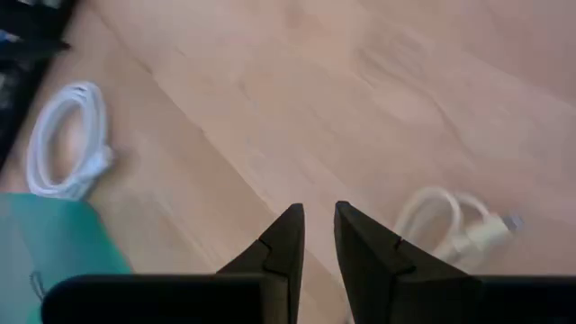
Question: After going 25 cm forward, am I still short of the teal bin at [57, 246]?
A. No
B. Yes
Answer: A.

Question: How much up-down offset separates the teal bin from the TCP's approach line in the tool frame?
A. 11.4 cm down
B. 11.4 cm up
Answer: A.

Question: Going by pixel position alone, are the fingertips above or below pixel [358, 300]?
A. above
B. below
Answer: A.

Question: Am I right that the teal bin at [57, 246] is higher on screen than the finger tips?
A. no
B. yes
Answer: A.

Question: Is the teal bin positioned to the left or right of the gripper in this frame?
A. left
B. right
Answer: A.

